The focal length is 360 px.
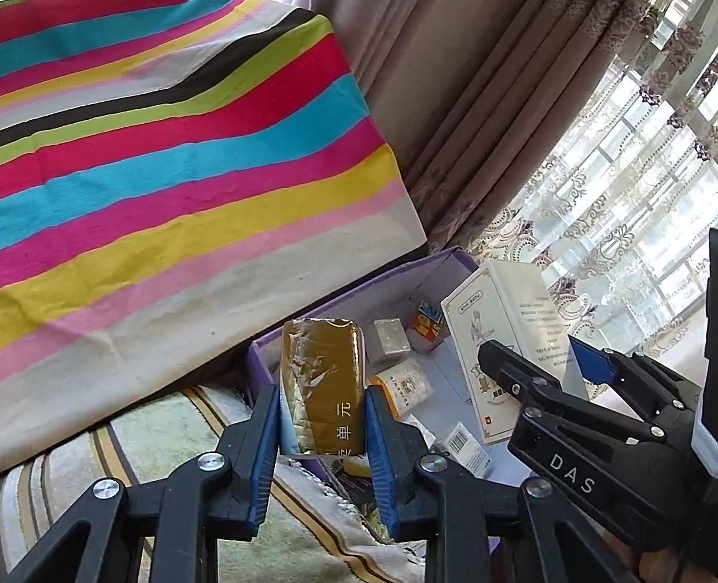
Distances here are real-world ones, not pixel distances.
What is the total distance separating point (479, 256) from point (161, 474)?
3.980 feet

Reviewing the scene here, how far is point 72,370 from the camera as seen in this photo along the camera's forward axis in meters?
0.162

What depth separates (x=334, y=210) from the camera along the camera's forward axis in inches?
14.51

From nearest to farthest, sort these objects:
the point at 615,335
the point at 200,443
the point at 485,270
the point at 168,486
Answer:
the point at 168,486, the point at 200,443, the point at 485,270, the point at 615,335

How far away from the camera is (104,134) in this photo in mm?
289

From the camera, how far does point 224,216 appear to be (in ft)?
0.966

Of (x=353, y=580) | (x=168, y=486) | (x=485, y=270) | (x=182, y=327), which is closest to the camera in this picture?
(x=168, y=486)

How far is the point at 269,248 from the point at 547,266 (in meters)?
0.966

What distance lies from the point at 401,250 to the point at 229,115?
0.903ft

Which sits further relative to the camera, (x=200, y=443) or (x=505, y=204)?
(x=505, y=204)

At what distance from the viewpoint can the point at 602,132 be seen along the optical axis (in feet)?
2.510

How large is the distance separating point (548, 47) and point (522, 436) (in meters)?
0.934

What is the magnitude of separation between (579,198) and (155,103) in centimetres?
103.7

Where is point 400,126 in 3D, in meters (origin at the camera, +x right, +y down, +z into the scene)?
(0.122, -0.449, 0.901)

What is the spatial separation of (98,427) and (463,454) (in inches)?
13.14

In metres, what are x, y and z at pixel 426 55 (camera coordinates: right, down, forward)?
(0.171, -0.549, 0.693)

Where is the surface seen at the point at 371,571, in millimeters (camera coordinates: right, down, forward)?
(9, 118, 118)

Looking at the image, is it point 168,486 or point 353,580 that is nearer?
point 168,486

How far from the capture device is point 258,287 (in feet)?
0.876

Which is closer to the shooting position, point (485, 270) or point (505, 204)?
point (485, 270)

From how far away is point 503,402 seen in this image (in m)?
0.171

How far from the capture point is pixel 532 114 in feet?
2.439

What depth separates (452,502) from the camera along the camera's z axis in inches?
2.54
